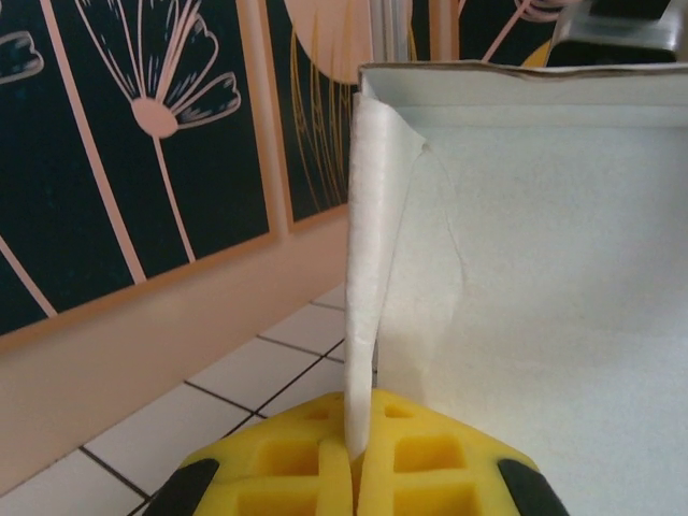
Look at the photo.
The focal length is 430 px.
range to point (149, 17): 35.3cm
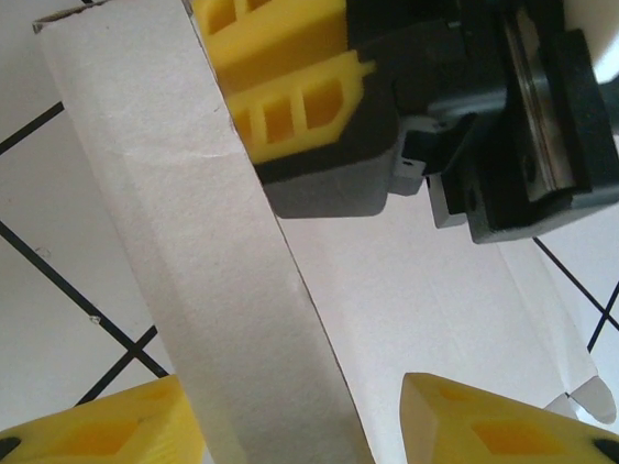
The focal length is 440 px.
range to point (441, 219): 13.4cm
